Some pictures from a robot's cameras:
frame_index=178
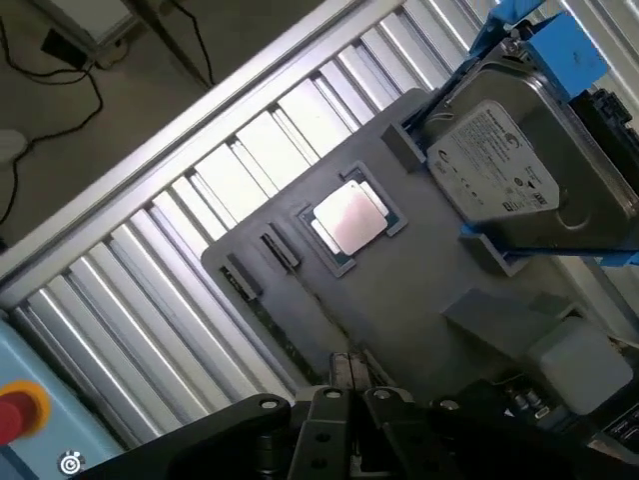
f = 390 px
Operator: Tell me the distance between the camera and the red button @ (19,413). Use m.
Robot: 0.239 m
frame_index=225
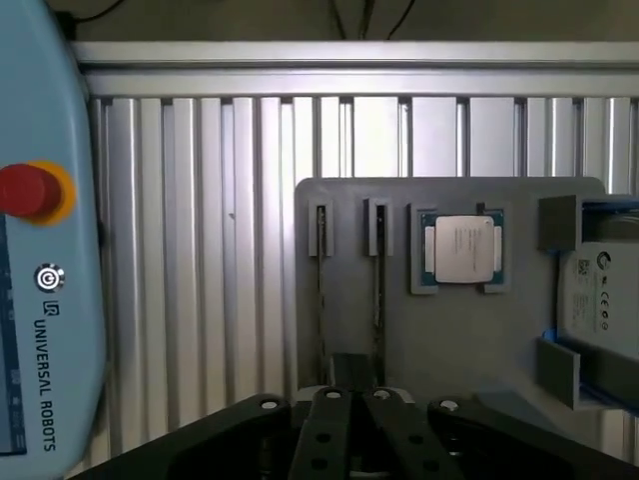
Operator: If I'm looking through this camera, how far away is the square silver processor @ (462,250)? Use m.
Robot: 0.246 m
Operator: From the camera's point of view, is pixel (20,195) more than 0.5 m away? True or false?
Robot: False
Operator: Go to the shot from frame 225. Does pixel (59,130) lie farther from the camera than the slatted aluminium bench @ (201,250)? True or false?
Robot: False
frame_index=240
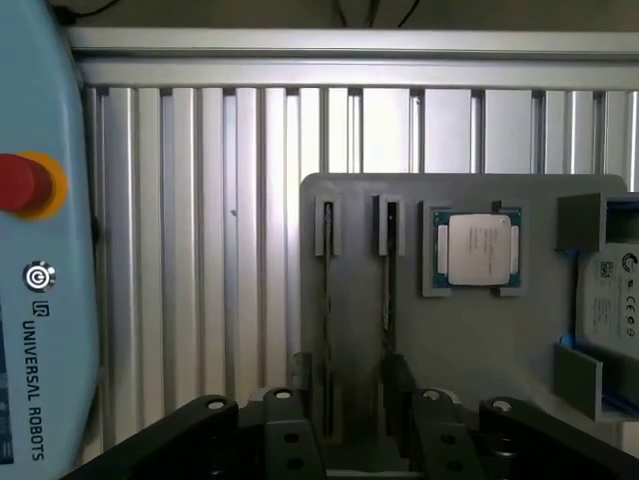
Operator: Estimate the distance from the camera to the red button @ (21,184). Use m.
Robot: 0.191 m
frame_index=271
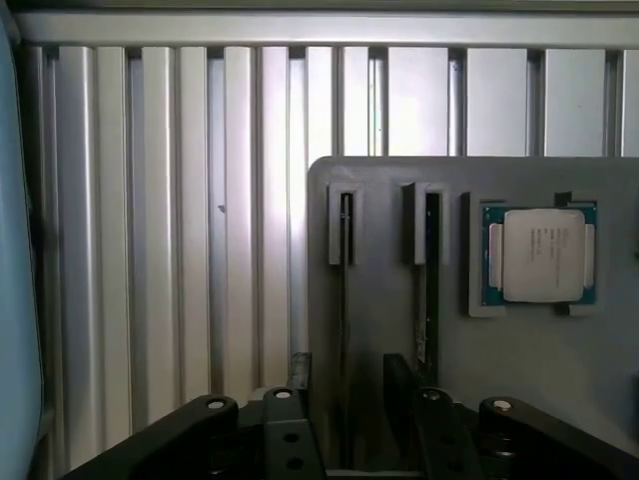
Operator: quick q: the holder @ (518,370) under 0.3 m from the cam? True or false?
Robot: True
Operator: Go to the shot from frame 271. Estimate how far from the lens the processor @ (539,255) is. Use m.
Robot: 0.176 m
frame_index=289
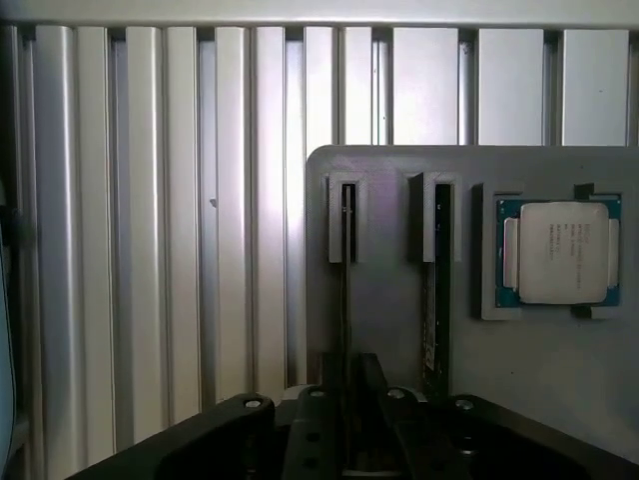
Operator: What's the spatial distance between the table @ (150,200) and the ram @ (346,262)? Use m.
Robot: 0.096 m
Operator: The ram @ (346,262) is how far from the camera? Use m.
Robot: 0.153 m
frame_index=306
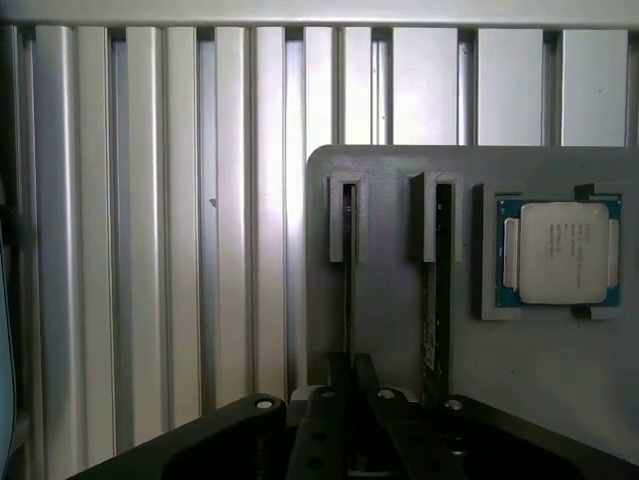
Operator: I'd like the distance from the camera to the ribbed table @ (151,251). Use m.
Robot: 0.180 m
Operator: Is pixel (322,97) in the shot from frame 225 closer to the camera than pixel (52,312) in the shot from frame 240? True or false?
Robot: False
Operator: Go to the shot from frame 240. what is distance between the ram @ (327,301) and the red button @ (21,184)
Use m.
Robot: 0.173 m
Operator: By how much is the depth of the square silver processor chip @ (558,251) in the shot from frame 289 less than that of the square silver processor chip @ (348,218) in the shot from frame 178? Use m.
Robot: 0.113 m
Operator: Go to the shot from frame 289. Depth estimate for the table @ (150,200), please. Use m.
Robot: 0.179 m
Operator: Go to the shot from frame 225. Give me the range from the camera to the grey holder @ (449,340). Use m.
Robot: 0.261 m
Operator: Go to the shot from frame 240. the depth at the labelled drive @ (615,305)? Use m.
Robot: 0.211 m
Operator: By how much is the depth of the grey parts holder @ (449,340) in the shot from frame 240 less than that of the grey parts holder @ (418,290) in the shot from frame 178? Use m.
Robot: 0.042 m
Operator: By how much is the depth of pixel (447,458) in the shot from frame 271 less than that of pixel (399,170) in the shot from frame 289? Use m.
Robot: 0.097 m
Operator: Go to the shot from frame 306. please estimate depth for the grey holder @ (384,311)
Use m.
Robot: 0.174 m
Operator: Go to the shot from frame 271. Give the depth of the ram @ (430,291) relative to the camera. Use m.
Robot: 0.168 m
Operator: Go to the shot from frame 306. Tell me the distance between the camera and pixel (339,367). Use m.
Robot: 0.136 m
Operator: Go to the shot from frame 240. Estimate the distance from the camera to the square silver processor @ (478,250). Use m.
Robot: 0.232 m
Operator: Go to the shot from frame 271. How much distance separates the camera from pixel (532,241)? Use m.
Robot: 0.176 m
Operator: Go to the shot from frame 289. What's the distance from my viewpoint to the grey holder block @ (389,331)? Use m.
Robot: 0.174 m
